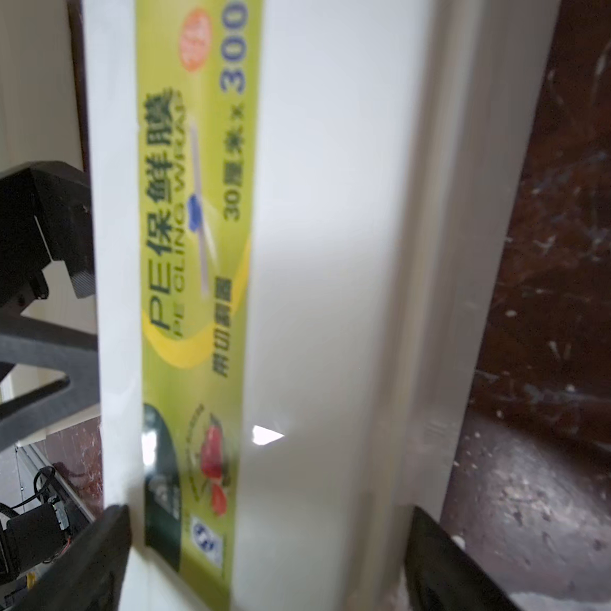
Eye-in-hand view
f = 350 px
Q: left or right of the gripper, the yellow-green label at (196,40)?
A: Left.
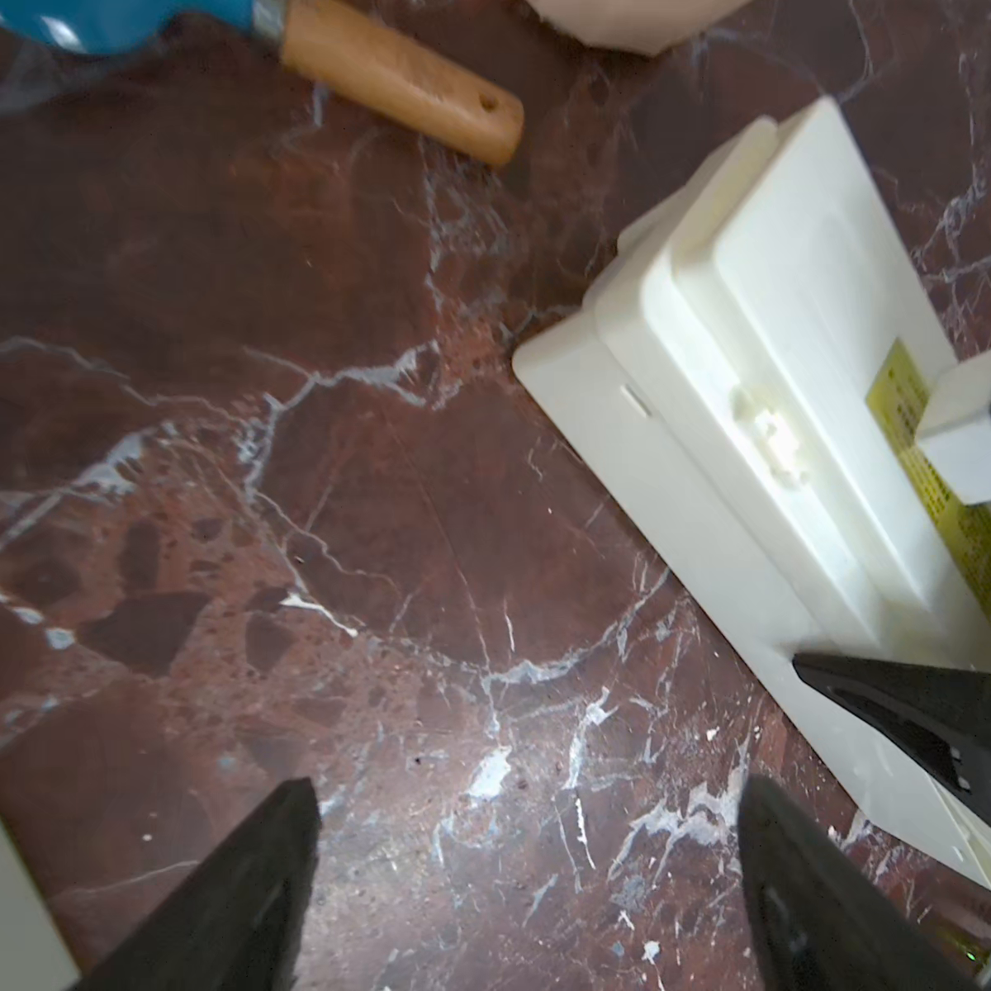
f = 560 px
Q: left or right of the gripper, the wooden handle?
A: Left.
